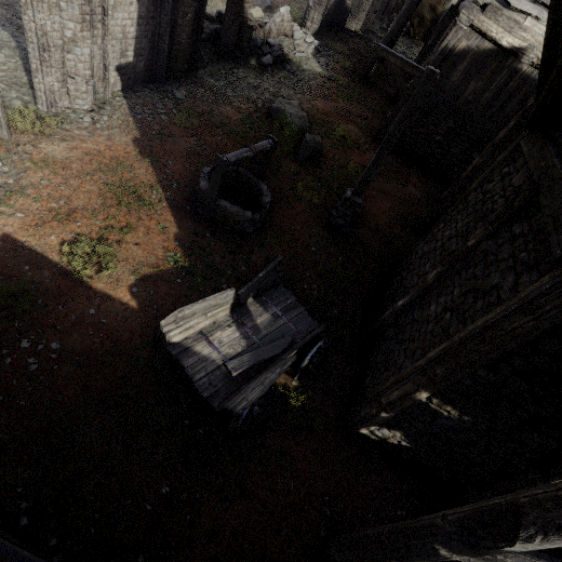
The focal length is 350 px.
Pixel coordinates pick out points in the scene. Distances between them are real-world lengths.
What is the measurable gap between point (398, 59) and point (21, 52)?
11.2 meters

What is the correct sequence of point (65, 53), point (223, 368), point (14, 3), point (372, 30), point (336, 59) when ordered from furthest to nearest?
point (372, 30) > point (336, 59) > point (14, 3) > point (65, 53) > point (223, 368)

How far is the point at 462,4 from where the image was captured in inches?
511

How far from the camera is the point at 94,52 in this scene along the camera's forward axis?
390 inches

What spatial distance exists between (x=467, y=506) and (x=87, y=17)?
12395 millimetres

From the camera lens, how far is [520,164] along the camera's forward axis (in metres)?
6.64

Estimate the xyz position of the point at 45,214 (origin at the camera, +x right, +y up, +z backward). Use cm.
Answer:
(-516, 145, -787)

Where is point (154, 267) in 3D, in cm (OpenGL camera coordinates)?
(-288, 30, -801)

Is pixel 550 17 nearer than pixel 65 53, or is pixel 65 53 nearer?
pixel 550 17

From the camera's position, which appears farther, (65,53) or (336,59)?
(336,59)

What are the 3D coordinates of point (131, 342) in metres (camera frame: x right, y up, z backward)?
(-2.91, -1.20, -6.85)

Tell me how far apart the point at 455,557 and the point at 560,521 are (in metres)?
1.39

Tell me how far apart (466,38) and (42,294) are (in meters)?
15.5

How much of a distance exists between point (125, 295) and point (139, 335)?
3.22 feet

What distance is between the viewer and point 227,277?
8542mm

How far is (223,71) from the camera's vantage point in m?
14.3

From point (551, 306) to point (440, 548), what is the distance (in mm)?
2952

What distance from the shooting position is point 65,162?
8960 millimetres

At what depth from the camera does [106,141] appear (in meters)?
9.89

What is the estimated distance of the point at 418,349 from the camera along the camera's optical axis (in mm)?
6035

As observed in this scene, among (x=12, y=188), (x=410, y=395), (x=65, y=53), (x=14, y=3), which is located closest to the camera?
(x=410, y=395)

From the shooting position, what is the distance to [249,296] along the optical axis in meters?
7.13

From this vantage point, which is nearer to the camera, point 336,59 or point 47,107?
point 47,107
